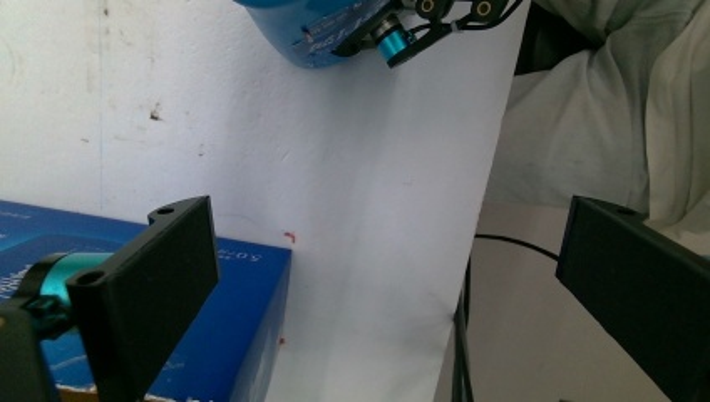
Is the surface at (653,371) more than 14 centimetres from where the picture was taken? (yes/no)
no
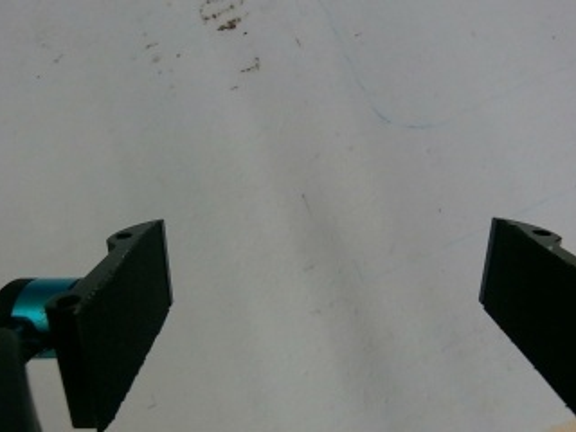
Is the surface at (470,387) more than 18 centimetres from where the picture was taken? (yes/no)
yes
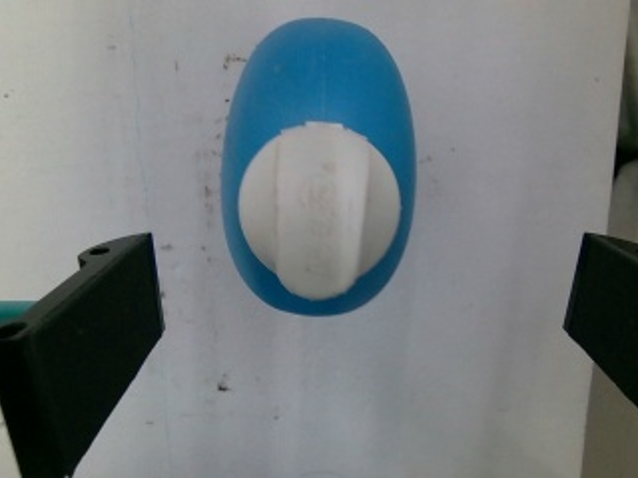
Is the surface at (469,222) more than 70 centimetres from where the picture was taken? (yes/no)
no
